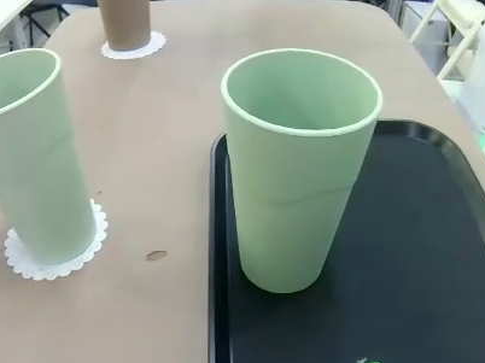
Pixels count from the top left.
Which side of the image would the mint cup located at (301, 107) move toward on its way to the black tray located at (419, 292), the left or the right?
right
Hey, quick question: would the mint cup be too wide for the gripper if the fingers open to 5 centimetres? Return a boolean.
True
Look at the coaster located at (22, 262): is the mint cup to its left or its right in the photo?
right
